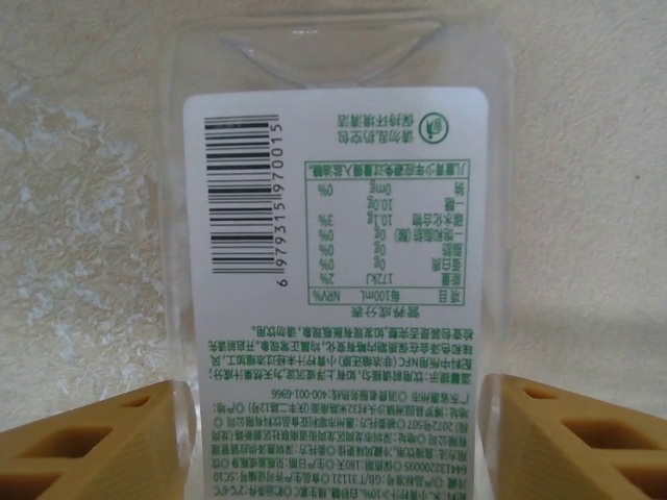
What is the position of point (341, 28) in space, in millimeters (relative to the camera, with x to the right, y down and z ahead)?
(3, -57, 105)

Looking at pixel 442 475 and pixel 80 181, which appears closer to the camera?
pixel 442 475

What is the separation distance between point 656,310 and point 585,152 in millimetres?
49

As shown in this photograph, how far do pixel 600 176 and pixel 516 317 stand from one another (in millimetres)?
44

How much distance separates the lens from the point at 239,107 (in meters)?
0.073

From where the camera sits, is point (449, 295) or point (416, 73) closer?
point (449, 295)

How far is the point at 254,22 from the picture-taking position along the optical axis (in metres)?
0.103

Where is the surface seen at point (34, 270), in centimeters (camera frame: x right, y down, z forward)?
(-8.3, 0.7, 11.4)

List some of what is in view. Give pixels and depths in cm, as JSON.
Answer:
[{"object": "white-labelled bottle", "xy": [334, 208], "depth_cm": 7.5}]

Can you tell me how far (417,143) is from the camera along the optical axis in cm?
7.2

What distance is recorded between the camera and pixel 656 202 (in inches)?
4.29

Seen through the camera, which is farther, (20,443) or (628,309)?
(628,309)

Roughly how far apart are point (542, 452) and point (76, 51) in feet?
0.451

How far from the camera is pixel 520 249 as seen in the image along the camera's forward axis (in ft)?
0.364

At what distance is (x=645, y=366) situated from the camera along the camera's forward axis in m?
0.114

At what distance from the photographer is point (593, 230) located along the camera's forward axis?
11.0 centimetres

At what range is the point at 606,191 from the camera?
0.109 metres

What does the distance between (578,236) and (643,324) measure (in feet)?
0.104
